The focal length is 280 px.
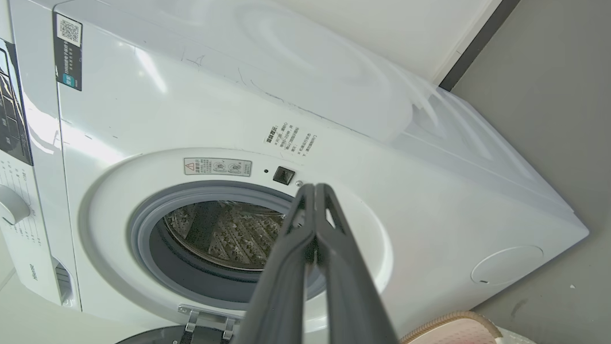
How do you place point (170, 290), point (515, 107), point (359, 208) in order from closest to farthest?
point (359, 208)
point (170, 290)
point (515, 107)

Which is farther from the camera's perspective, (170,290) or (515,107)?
(515,107)

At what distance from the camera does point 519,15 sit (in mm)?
698

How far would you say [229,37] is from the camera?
34.2 cm

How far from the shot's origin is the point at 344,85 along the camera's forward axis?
40.0cm

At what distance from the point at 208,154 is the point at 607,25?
732 mm

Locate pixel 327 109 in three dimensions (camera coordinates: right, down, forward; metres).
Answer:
(0.023, -0.067, 0.303)

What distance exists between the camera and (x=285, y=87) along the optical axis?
300mm

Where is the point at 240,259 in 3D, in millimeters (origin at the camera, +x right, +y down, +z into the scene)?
(-169, 228, 738)

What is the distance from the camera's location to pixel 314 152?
1.005 feet

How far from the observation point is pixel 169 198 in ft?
1.243

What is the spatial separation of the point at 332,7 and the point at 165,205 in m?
0.656

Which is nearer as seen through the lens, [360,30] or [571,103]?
[571,103]

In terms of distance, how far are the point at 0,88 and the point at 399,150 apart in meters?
0.413

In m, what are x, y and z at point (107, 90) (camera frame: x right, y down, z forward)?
(-0.188, -0.078, 0.269)

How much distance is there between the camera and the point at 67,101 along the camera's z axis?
27.7cm

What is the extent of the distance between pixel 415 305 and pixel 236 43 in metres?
0.525

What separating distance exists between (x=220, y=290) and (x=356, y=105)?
455mm

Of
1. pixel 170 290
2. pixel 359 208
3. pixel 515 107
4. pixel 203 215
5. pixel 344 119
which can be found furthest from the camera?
pixel 203 215

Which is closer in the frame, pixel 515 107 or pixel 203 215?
pixel 515 107

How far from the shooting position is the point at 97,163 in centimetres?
32.2

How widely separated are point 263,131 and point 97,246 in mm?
362

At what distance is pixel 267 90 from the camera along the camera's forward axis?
275 millimetres
